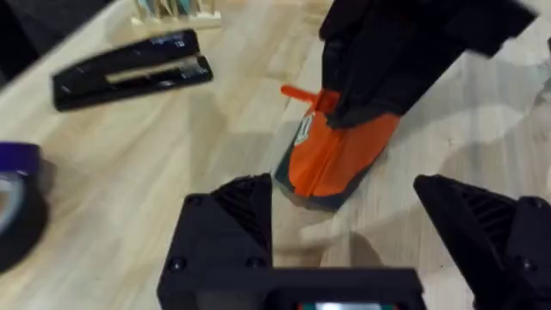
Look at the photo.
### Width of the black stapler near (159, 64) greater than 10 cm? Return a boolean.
false

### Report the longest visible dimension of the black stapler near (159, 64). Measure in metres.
0.162 m

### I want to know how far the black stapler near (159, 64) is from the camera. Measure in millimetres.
367 mm

